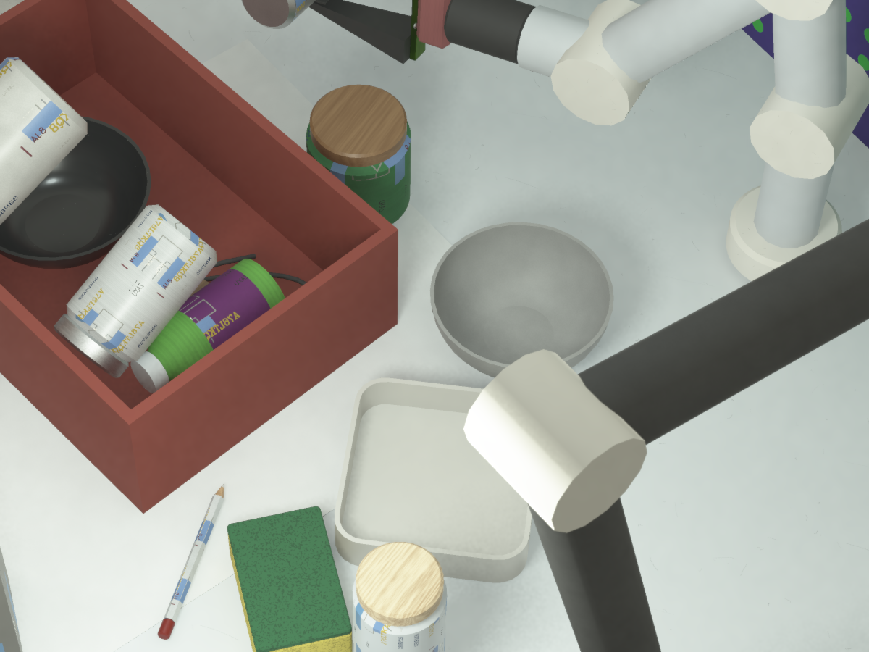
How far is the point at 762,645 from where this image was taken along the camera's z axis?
167.4 centimetres

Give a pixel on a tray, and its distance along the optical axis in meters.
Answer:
[427,484], 1.746 meters

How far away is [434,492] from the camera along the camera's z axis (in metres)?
1.741

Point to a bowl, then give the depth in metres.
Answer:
(520, 295), 1.849 metres

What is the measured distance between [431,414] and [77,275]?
0.314 metres

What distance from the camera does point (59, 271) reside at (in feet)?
6.099

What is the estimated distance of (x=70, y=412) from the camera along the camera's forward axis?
1722 millimetres

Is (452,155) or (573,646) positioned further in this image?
(452,155)

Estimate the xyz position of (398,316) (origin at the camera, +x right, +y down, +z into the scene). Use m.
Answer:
(-0.029, -0.008, 1.842)

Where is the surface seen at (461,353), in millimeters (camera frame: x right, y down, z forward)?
(21, 21, 1759)

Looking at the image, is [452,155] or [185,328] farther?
[452,155]

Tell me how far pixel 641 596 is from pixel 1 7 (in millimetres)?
1874

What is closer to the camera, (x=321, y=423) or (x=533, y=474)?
(x=533, y=474)

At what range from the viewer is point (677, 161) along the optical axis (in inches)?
76.51

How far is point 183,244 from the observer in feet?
5.633

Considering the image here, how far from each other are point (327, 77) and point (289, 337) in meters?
0.351

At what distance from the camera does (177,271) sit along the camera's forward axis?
67.72 inches

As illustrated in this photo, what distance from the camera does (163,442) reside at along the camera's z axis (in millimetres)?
1683

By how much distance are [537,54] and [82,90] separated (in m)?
0.408
